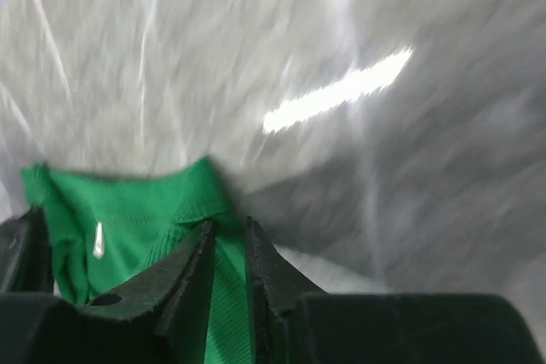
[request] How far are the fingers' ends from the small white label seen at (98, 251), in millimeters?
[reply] 114 millimeters
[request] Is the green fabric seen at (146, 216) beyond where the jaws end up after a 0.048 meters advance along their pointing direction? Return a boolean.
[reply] False
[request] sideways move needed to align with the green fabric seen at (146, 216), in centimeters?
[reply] Left 4.1 centimeters
